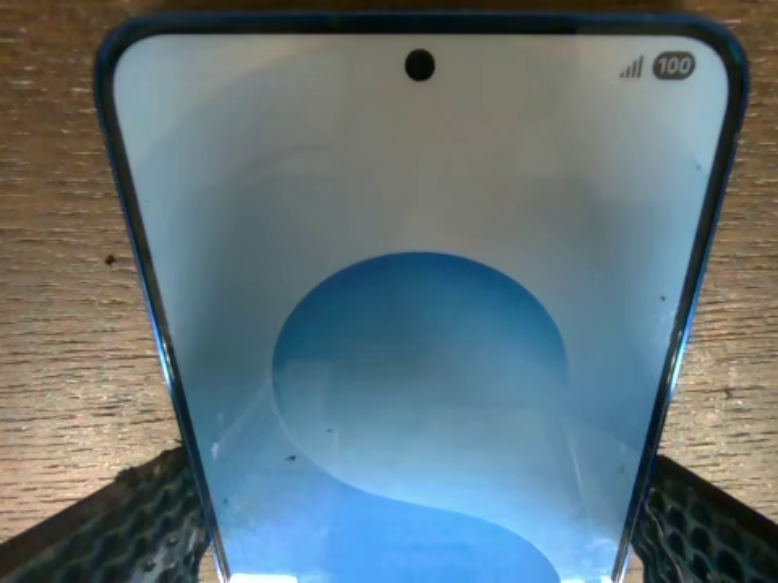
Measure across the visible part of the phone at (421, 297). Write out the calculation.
True size ≈ 7.3 cm
Edge pixels: (146, 297), (696, 297)
Size in the image = 696 − 146 = 550 px
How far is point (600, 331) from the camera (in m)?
0.071
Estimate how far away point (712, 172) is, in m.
0.062
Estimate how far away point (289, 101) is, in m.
0.059
